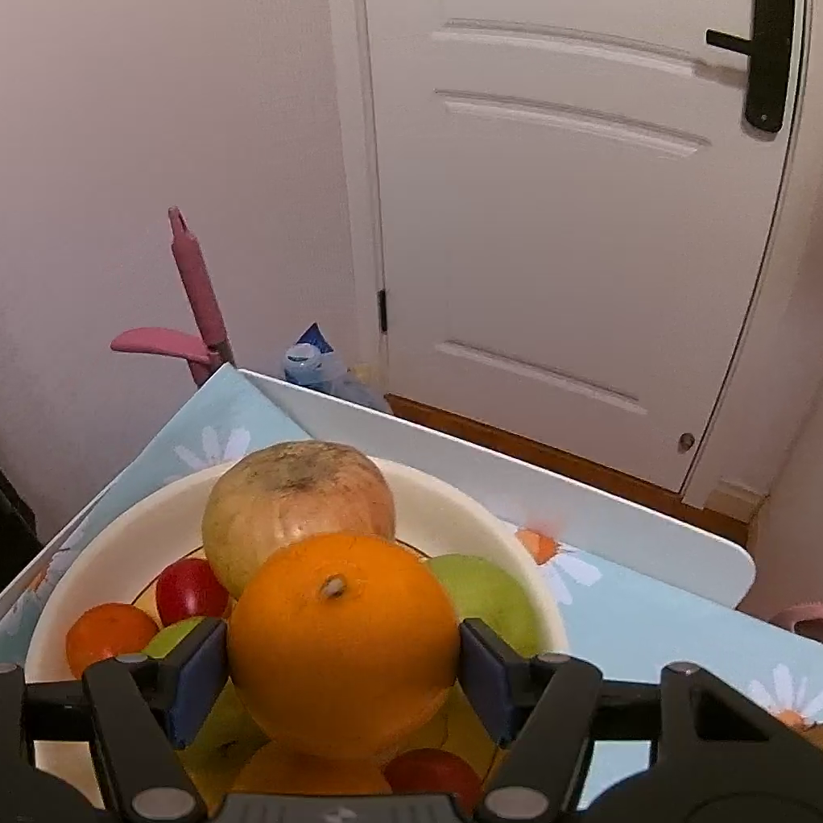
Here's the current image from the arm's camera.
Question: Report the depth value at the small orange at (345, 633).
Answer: 11.7 centimetres

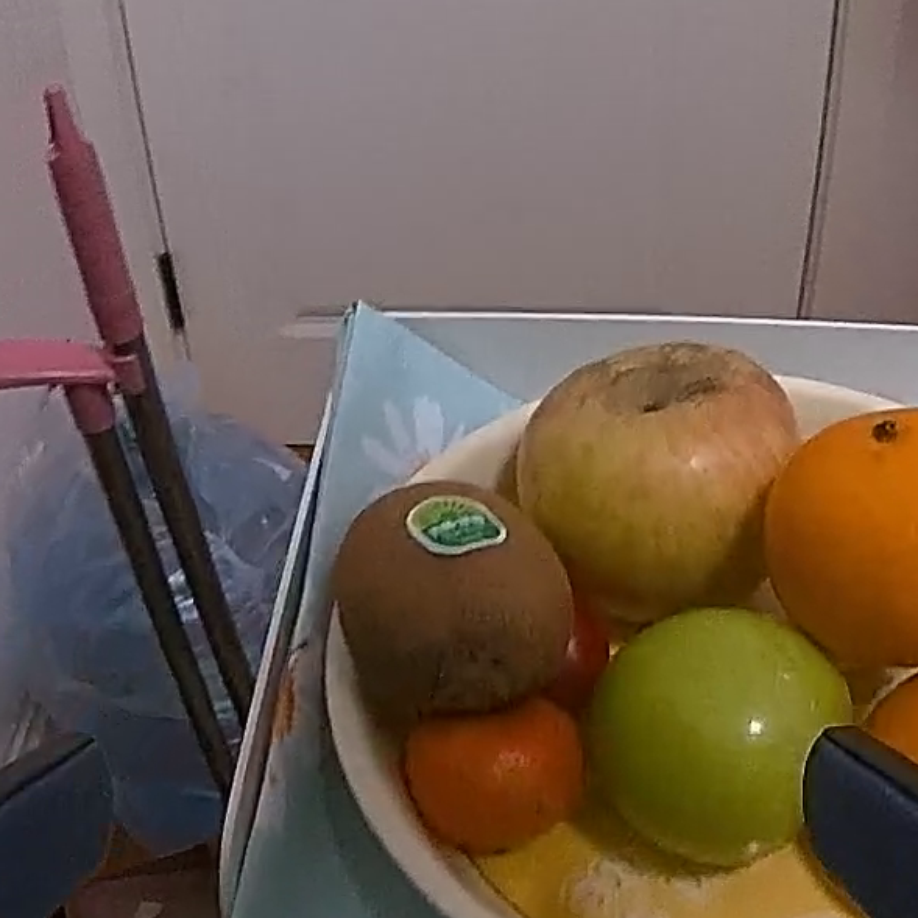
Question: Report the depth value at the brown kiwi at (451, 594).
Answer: 23.3 centimetres

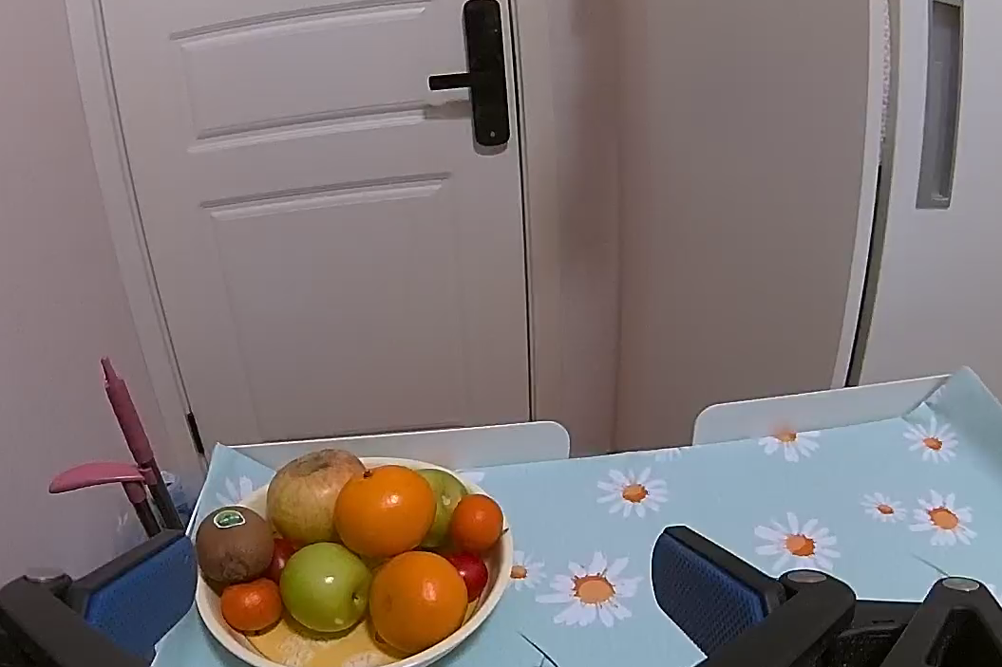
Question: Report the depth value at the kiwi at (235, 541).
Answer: 40.8 centimetres

